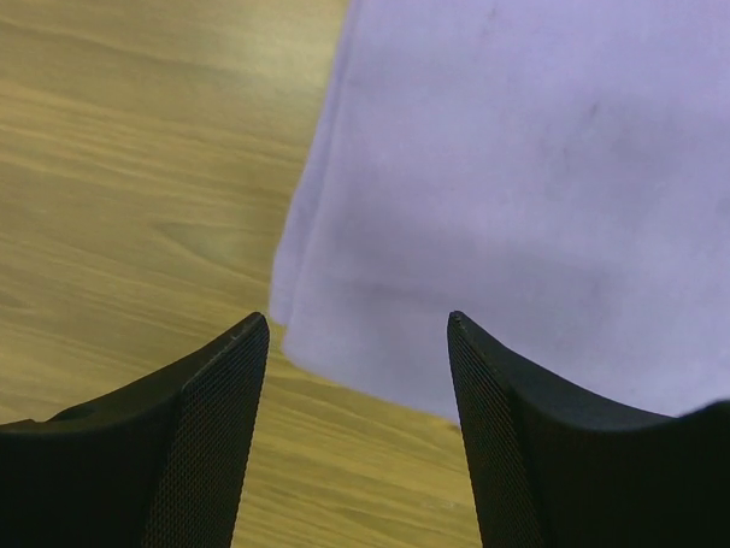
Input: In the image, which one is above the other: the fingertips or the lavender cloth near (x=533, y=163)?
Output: the lavender cloth near (x=533, y=163)
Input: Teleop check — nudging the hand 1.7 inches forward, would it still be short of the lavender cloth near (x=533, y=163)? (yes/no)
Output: yes
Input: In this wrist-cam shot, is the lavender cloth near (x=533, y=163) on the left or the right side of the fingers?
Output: right
